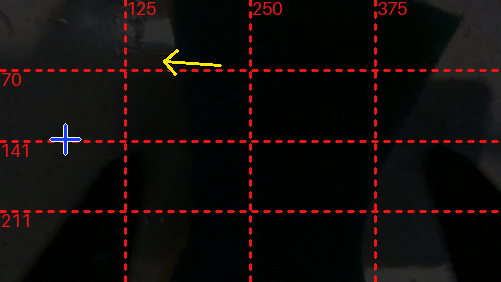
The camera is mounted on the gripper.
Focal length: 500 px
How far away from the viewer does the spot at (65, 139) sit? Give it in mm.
The range from the camera to the spot at (65, 139) is 130 millimetres.

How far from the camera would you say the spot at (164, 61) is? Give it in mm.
The distance between the camera and the spot at (164, 61) comes out to 124 millimetres.

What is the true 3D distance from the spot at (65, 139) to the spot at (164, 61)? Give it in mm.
Measured point to point, the spot at (65, 139) and the spot at (164, 61) are 34 millimetres apart.

